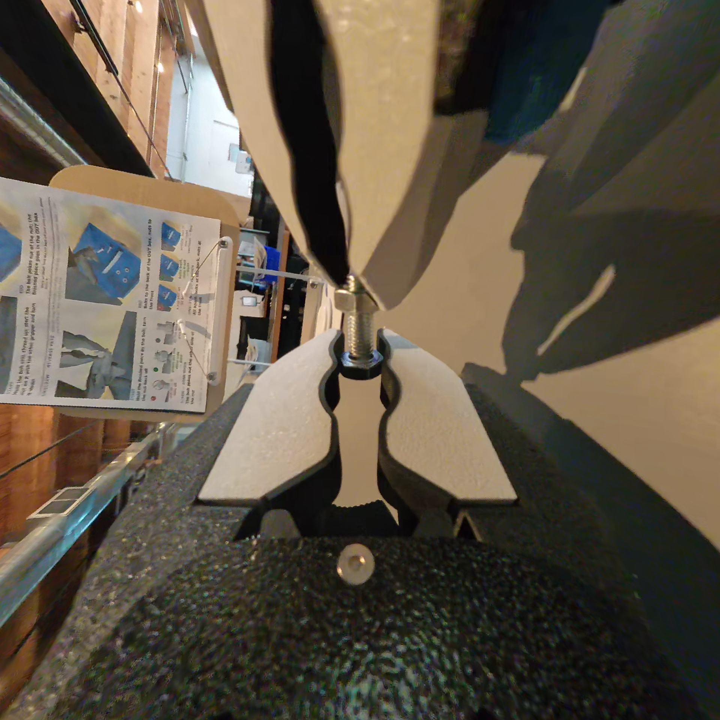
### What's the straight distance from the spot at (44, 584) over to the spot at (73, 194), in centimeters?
Looks like 582.8 cm.

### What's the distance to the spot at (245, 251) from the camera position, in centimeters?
252.7 cm or so.

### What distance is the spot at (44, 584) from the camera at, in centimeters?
That's 380.6 cm.

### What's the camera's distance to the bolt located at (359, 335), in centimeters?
About 10.6 cm.

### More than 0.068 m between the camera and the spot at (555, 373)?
Yes.

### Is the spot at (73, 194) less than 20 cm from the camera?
No.

